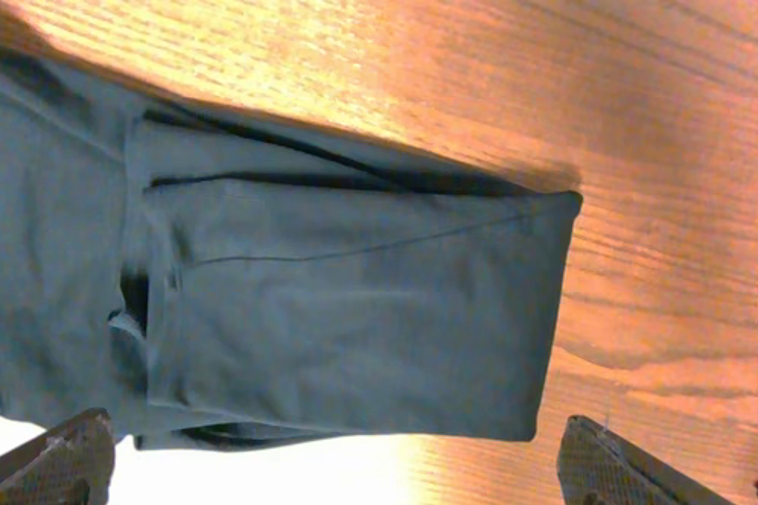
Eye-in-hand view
Is the gripper pointing at the black cloth located at (261, 282) tightly enough, meaning within 4.4 centimetres?
1) No 2) Yes

1)

How far away does the black cloth located at (261, 282) sit from the point where this was shot?
1) 27.2 centimetres 2) 57.3 centimetres

1)

